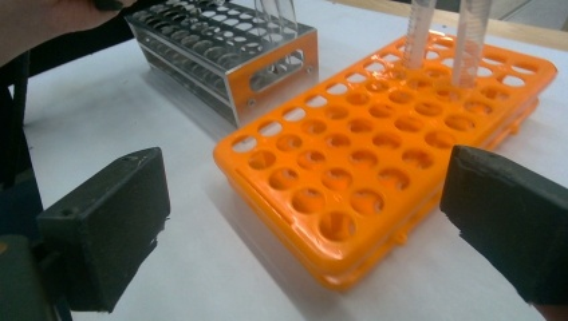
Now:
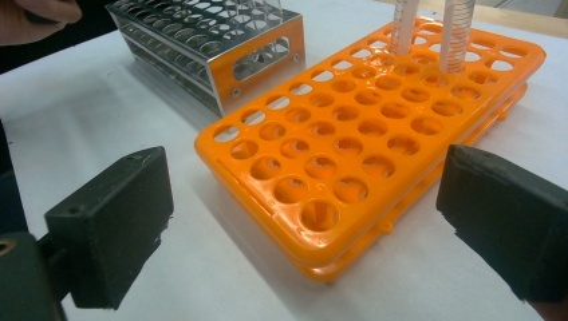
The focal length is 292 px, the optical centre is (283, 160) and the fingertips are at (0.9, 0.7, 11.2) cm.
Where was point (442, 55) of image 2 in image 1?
[454, 70]
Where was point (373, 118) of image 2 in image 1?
[387, 131]
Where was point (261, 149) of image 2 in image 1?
[279, 159]
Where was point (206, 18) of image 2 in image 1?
[223, 30]
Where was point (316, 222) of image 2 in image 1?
[332, 232]
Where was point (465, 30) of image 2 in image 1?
[478, 46]
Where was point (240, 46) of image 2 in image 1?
[257, 58]
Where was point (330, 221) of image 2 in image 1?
[345, 231]
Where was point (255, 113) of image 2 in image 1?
[270, 123]
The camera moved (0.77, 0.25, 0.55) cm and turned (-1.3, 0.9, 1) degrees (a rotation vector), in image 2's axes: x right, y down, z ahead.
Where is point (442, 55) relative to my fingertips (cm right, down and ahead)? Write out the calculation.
In image 1: (454, 70)
Lens distortion: small
Without the rotation = (454, 70) rotated by (1.3, -0.9, -1) degrees = (447, 61)
Disparity in y = 61 − 55 = 6 px, too small to triangulate
Depth by eye ≈ 20.7 cm
Right of the camera = (x − centre x) × depth ÷ focal length = (442 − 283) × 20.7 ÷ 292 = 11.3 cm
Down from the camera = (y − centre y) × depth ÷ focal length = (55 − 160) × 20.7 ÷ 292 = -7.4 cm
Offset = (right, down, depth) − fingertips = (11.3, -7.4, 20.7) − (0.9, 0.7, 11.2) = (10.4, -8.1, 9.5) cm
Is that point where the fingertips would close? no
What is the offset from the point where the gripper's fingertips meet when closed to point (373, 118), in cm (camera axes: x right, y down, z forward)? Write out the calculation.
In image 1: (387, 131)
Lens distortion: small
Without the rotation = (387, 131) rotated by (1.3, -0.9, -1) degrees = (382, 123)
Disparity in x = 382 − 373 = 9 px, too small to triangulate
Depth by eye ≈ 18.7 cm
Right of the camera = (x − centre x) × depth ÷ focal length = (373 − 283) × 18.7 ÷ 292 = 5.8 cm
Down from the camera = (y − centre y) × depth ÷ focal length = (118 − 160) × 18.7 ÷ 292 = -2.7 cm
Offset = (right, down, depth) − fingertips = (5.8, -2.7, 18.7) − (0.9, 0.7, 11.2) = (4.9, -3.4, 7.5) cm
Is that point where the fingertips would close? no
